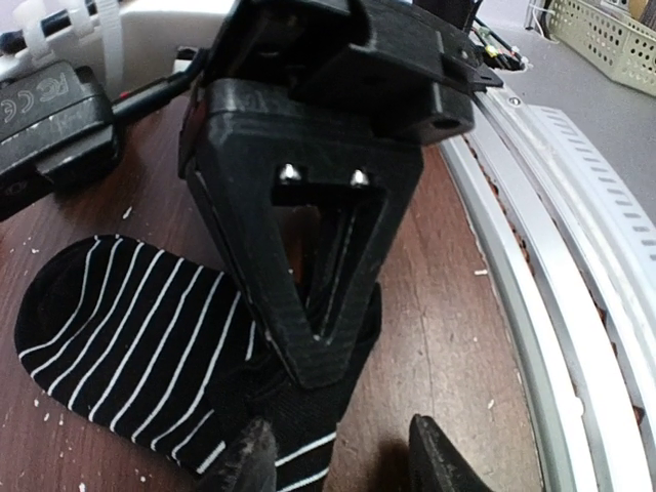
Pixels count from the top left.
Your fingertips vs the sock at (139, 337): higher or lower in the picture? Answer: Lower.
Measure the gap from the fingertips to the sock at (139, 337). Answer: Approx. 3.3 in.
